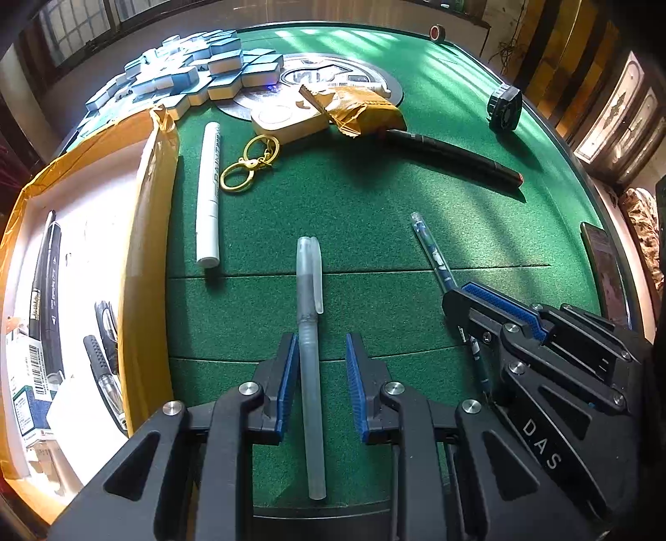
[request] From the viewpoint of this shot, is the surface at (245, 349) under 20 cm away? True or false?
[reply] True.
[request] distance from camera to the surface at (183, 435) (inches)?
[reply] ~2.3 in.
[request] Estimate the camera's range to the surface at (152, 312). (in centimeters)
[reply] ~10.9 cm.
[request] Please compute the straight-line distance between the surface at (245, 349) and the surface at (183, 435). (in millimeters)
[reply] ~71 mm.
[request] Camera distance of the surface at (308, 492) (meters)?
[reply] ~0.097 m.
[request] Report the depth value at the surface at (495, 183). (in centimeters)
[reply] ~18.7 cm.
